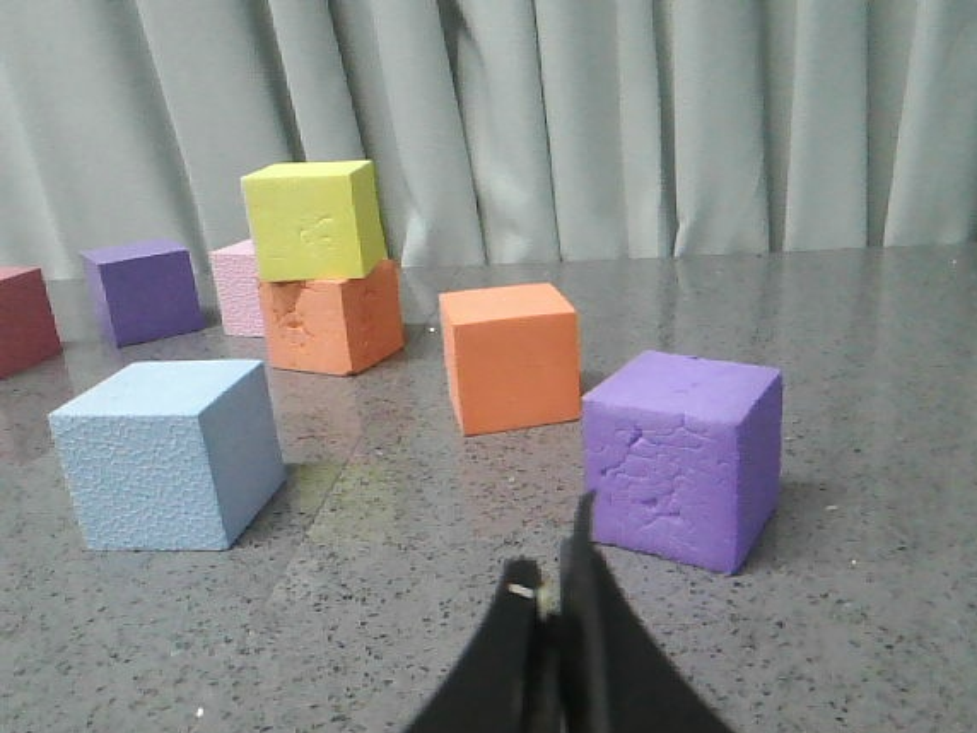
[INFO] lighter purple foam cube position in the image: (684, 455)
